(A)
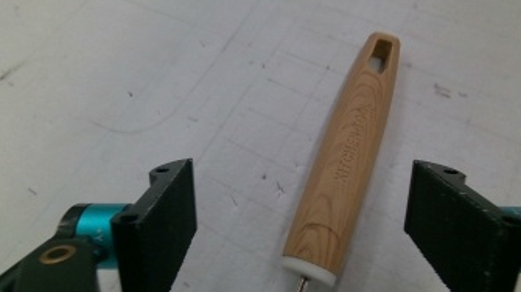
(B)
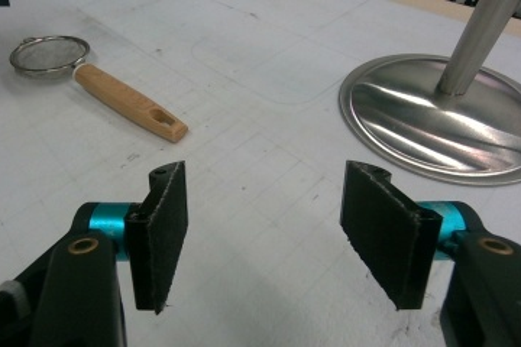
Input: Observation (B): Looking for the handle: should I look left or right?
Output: left
